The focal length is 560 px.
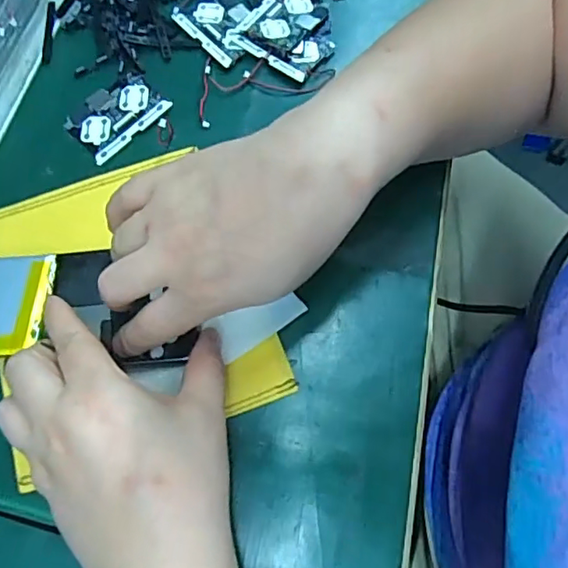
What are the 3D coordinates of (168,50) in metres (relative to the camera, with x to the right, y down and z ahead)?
(-0.084, -0.172, 0.396)

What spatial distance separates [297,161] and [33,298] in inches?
6.58

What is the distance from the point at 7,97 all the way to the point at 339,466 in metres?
0.329

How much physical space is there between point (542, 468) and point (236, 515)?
5.80 inches

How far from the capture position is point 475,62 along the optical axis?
0.282 meters

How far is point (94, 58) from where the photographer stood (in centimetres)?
39.0

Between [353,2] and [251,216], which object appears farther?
[353,2]

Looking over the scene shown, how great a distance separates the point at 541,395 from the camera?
287 mm

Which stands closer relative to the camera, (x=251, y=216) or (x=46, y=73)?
(x=251, y=216)

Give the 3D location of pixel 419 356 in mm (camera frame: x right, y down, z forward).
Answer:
(74, 39, 325)

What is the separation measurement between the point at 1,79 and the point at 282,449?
31.8 centimetres

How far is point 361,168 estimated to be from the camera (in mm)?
248

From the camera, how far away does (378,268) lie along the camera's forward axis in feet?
1.120

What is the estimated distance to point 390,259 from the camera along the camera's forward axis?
344 millimetres

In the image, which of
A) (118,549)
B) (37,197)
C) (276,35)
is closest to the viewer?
(118,549)

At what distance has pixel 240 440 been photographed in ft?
0.999

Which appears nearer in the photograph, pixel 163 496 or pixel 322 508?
pixel 163 496

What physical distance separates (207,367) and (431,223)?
166 mm

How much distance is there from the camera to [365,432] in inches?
12.17

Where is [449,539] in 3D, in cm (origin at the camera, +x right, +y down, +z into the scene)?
(11.2, 17.4, 41.1)

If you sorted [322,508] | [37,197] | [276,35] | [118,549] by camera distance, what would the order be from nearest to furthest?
[118,549], [322,508], [37,197], [276,35]

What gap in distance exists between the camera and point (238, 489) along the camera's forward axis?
29.8 centimetres

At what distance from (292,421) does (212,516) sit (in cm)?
8.2
